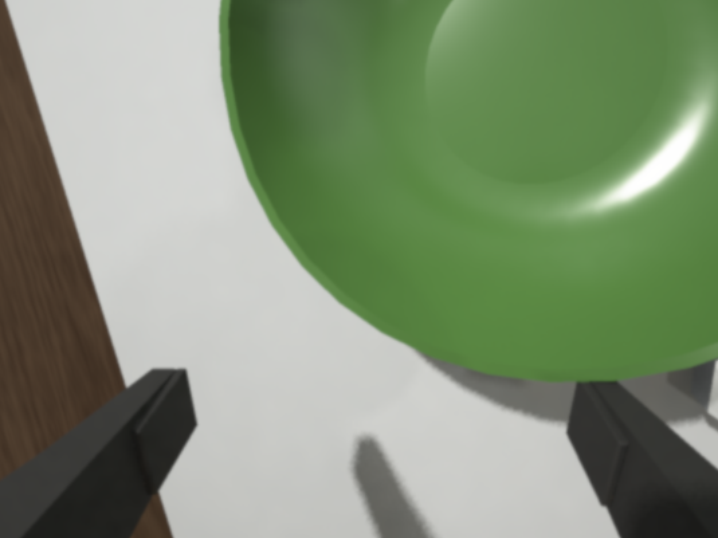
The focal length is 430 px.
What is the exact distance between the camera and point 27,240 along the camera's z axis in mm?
488

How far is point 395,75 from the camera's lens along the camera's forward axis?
5.51 inches

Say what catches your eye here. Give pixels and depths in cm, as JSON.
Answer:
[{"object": "bowl", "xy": [536, 141], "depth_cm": 12.8}]

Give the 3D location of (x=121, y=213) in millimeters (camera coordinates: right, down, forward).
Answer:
(-104, -24, 198)

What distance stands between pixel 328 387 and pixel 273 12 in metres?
0.129

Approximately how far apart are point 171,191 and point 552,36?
15.3cm

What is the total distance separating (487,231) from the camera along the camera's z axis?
132 mm

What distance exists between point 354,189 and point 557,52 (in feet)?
0.235

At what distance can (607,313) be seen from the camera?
0.346 feet

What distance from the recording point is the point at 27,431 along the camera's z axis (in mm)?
448

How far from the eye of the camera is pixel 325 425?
0.576 feet

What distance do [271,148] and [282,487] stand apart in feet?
0.467

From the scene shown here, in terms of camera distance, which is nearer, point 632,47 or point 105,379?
point 632,47

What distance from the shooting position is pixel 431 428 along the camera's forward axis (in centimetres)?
15.9

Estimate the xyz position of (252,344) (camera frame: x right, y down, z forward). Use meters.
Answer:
(-0.043, 0.031, 0.183)

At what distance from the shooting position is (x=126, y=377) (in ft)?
0.695
